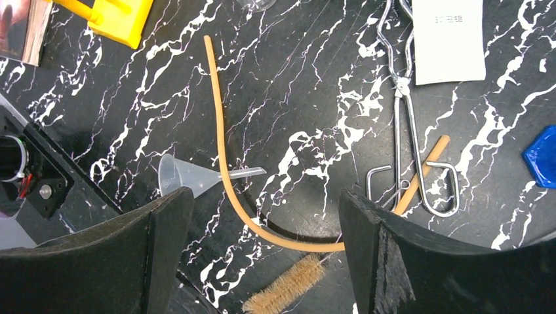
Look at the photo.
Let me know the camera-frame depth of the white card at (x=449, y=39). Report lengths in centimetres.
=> 24.6 centimetres.
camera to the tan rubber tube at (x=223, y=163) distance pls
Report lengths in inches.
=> 11.6 inches.
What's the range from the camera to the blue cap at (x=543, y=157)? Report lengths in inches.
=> 9.0 inches.
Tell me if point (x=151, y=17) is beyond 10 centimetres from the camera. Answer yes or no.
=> Yes.
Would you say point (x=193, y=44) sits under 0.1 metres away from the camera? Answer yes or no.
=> No.
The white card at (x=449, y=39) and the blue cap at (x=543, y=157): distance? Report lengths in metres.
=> 0.124 metres.
